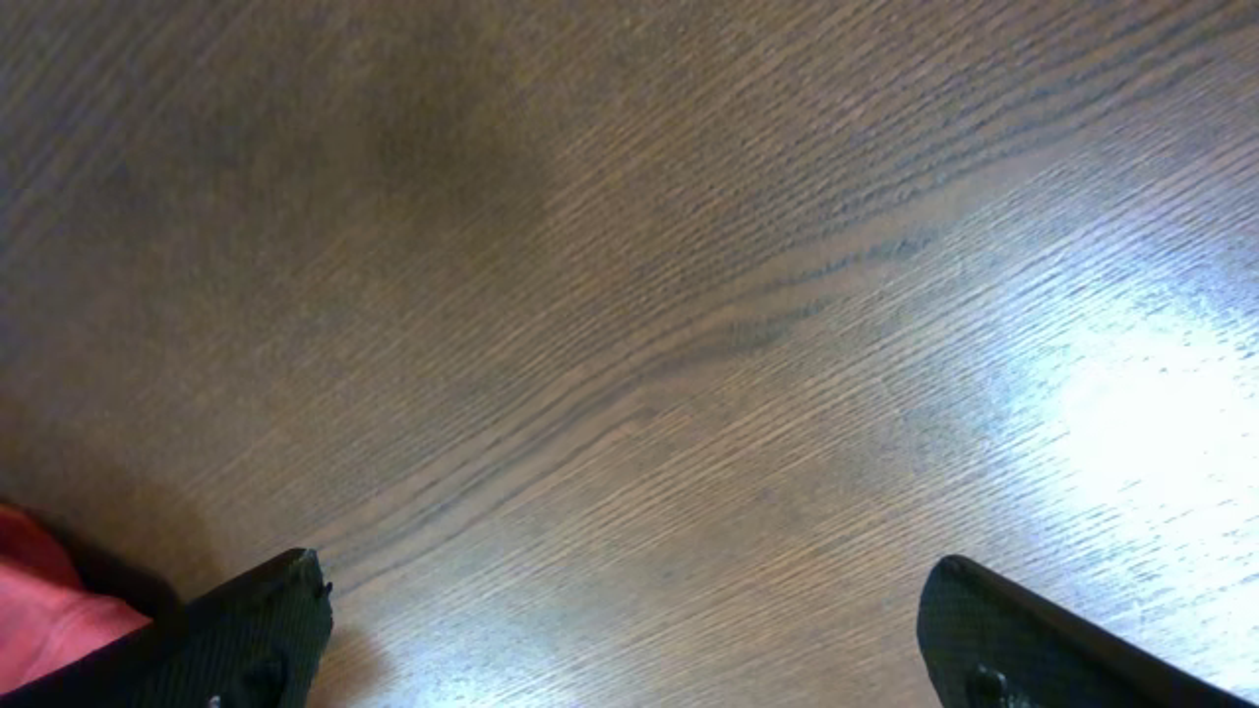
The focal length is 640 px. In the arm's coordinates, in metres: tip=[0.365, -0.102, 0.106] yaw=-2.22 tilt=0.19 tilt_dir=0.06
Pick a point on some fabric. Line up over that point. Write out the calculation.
Fabric: at (63, 620)
Where the gripper would land: (669, 362)
Gap right in the picture: about -0.231 m
Gap up in the picture: about -0.110 m
Picture right, in the arm's axes = (cos(yaw), sin(yaw)) = (cos(-2.22), sin(-2.22)) = (-0.605, -0.797)
Picture up, in the arm's axes = (-sin(yaw), cos(yaw)) = (0.797, -0.605)
Move = gap right * picture right + gap up * picture up = -0.231 * (-0.605, -0.797) + (-0.110) * (0.797, -0.605) = (0.052, 0.251) m
Target = tip + move = (0.365, -0.102) + (0.052, 0.251) = (0.417, 0.149) m
Distance to move = sqrt(0.052^2 + 0.251^2) = 0.256 m
Lined up before moving (within 0.02 m)? 0.256 >= 0.02, so no
